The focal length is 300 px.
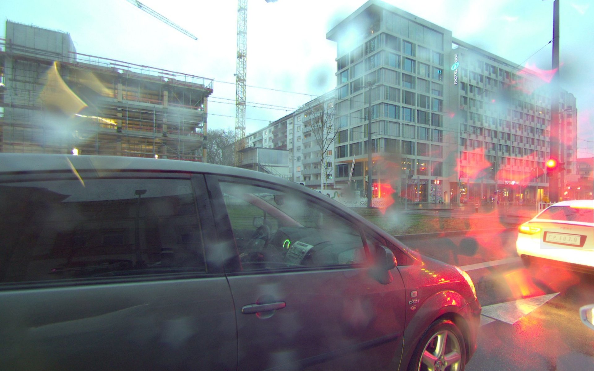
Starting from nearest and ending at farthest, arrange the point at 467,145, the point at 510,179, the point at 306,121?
the point at 306,121 < the point at 467,145 < the point at 510,179

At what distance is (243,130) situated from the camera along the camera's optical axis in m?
66.2

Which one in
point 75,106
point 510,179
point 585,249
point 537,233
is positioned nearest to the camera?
point 585,249

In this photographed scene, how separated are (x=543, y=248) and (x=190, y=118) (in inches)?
1887

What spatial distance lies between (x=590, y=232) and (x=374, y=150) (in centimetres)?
5264

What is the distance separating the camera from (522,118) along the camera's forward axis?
251ft

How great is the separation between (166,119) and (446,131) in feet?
179

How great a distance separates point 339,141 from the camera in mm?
65482

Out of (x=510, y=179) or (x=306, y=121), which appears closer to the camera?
(x=306, y=121)

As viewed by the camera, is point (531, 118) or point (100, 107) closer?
point (100, 107)

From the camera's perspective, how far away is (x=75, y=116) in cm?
3967

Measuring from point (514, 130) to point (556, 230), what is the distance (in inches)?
3369

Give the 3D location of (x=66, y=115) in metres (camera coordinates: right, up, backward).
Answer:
(-27.80, 8.34, -36.36)

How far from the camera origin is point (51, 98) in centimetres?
3565

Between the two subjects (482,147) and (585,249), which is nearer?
(585,249)

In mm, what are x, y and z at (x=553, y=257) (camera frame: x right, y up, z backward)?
(4294, -1135, -5146)

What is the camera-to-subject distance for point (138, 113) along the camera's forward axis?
44.4 metres

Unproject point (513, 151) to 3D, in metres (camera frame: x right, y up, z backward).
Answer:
(52.52, 8.62, -74.62)

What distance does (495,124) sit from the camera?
70.0m

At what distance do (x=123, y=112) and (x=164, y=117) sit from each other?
4783 millimetres

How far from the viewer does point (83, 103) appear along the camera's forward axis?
38932 mm

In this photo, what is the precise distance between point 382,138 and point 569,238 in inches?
2068

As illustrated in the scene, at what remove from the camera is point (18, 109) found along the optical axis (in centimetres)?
3417
